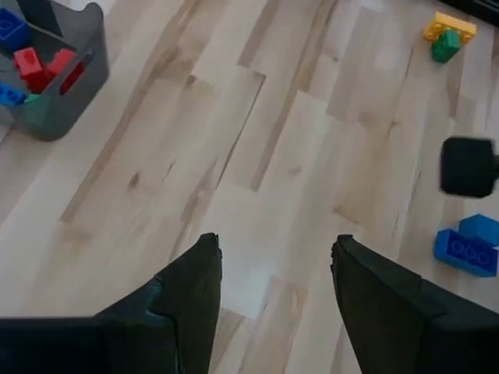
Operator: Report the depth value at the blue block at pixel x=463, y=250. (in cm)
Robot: 37.7 cm
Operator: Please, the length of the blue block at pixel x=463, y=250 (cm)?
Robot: 7.0 cm
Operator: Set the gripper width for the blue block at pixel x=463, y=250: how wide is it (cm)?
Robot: 3.7 cm
